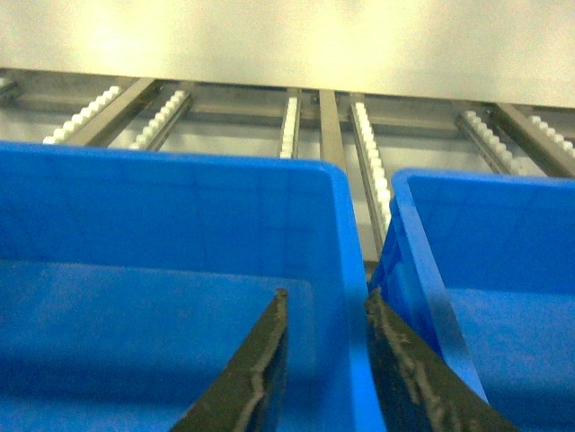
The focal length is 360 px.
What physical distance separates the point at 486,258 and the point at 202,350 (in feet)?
1.066

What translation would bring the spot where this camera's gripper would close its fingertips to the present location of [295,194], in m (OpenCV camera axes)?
(-0.006, -0.051, 0.248)

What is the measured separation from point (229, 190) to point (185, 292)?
14.2 cm

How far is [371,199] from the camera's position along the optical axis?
0.646 meters

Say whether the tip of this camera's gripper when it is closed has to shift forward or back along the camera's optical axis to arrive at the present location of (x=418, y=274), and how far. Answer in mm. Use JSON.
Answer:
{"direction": "forward", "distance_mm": 144}

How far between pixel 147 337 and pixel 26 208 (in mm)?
188

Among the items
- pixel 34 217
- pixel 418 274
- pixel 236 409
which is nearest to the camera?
pixel 236 409

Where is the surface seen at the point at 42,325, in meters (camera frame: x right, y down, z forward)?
(-0.264, 0.108, 0.377)

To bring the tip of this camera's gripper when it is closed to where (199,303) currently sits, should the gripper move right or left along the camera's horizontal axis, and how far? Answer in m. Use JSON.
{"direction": "left", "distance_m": 0.114}

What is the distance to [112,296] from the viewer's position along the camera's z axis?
40.5 centimetres

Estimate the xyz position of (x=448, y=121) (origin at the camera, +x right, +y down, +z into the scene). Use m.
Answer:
(0.433, -0.283, 0.981)

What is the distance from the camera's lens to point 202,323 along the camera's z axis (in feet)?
1.263

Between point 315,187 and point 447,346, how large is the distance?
0.612ft

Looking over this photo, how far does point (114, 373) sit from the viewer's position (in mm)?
344

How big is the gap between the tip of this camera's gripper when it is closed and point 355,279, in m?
0.141

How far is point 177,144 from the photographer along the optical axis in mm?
1010

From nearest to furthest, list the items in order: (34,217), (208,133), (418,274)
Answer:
(418,274)
(34,217)
(208,133)

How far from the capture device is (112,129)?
0.756 m

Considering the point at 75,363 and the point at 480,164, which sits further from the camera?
the point at 480,164

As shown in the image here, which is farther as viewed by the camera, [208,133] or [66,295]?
[208,133]

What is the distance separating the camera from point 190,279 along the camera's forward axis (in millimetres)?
423

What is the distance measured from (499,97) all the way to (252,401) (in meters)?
1.115

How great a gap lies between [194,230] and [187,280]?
2.84 inches

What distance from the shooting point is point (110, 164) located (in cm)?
33.6

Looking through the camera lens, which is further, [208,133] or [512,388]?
[208,133]

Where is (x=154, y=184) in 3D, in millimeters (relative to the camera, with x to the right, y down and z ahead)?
(-134, -38, 348)

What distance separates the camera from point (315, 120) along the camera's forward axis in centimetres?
92.9
